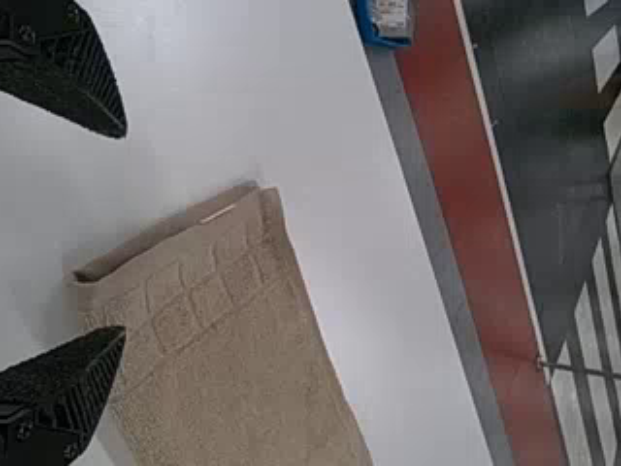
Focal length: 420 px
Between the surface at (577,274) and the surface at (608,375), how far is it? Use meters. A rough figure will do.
1.5 m

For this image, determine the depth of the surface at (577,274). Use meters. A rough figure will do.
4.1 m

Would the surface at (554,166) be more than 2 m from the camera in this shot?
yes

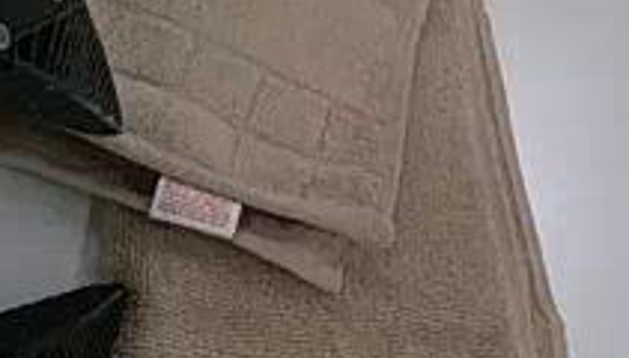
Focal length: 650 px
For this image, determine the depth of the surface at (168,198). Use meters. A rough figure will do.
0.2 m

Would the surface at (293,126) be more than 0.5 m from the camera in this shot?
no

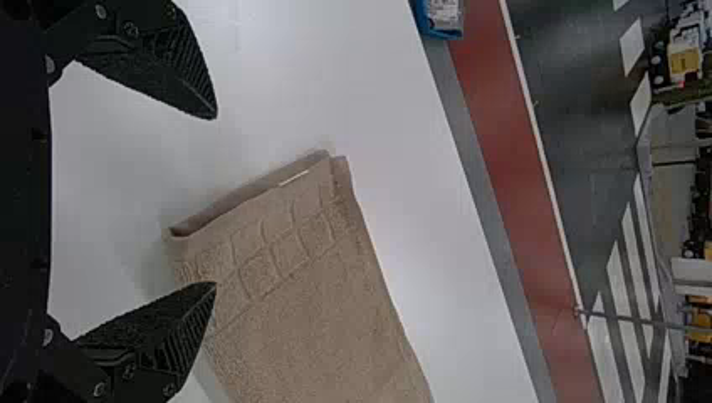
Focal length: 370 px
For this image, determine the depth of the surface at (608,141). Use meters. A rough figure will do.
4.3 m

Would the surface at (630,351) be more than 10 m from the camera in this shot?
no

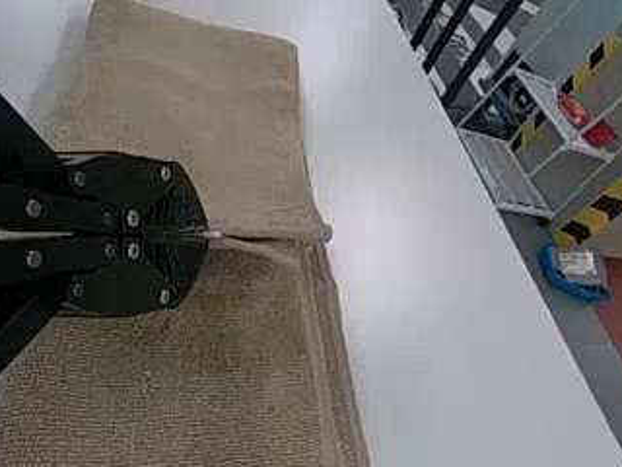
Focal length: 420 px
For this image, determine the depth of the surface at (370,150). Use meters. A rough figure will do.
0.4 m

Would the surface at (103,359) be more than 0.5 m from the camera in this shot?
no

